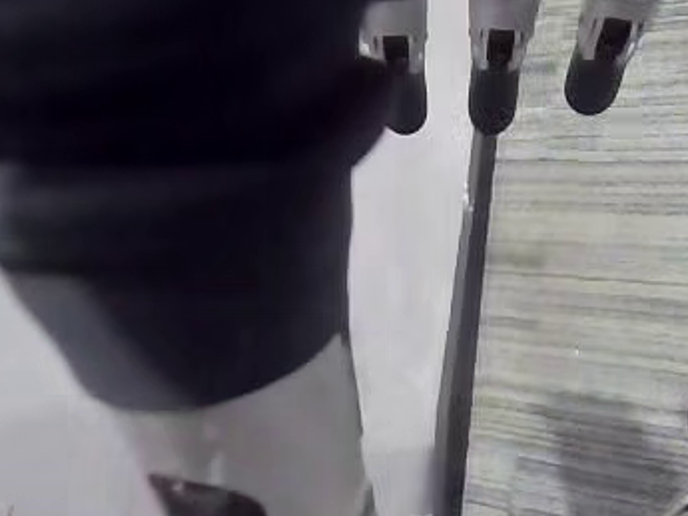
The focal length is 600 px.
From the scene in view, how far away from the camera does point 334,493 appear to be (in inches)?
3.90

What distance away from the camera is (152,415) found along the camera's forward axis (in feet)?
0.255

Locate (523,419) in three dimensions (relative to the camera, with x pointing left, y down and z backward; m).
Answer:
(-0.199, 0.180, -0.645)

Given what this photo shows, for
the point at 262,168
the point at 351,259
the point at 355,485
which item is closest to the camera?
the point at 262,168

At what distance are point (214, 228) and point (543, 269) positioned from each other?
0.663 meters

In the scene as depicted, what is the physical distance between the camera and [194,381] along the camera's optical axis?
7.5cm

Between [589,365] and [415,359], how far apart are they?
211 mm

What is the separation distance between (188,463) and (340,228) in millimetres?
39

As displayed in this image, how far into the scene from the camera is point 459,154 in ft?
2.082

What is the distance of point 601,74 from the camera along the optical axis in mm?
143

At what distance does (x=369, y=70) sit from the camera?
0.060m

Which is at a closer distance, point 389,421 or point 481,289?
point 389,421

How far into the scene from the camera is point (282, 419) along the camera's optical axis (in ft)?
0.274

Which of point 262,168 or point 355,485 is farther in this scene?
point 355,485

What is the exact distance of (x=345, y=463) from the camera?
0.097 meters

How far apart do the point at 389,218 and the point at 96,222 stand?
0.466m

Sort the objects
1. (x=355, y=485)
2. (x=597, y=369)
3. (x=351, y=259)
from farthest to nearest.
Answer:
1. (x=597, y=369)
2. (x=351, y=259)
3. (x=355, y=485)

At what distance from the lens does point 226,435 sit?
0.082m

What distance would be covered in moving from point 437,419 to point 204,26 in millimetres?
572

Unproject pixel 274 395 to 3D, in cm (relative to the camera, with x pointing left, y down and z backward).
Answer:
(0.9, 1.8, -8.0)

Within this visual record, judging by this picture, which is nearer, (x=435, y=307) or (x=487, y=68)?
(x=487, y=68)

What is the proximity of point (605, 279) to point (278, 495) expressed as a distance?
618mm

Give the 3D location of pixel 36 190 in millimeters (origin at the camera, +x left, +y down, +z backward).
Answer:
(27, -6, -57)
